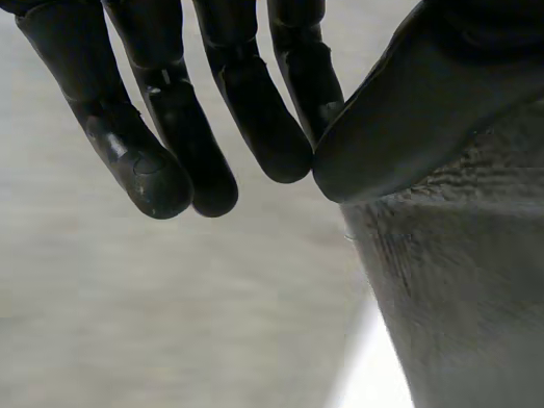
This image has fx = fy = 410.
- Estimate the distance between the camera and the point at (x=244, y=200). (Unit: inches) Round it. Return JSON.
- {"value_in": 22}
- what depth is the point at (x=44, y=185) at
(Unit: inches) Round it. Return JSON.
- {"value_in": 19}
- For this image, determine the depth of the point at (x=257, y=391). (Unit: inches) Round it. Return JSON.
- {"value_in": 20}
- Determine whether the point at (x=268, y=347) is located at a distance greater than 10 in from the camera. Return JSON.
- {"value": true}
- Do you think the point at (x=74, y=385) or the point at (x=210, y=81) is closer to the camera? Return JSON.
- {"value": "point at (x=74, y=385)"}
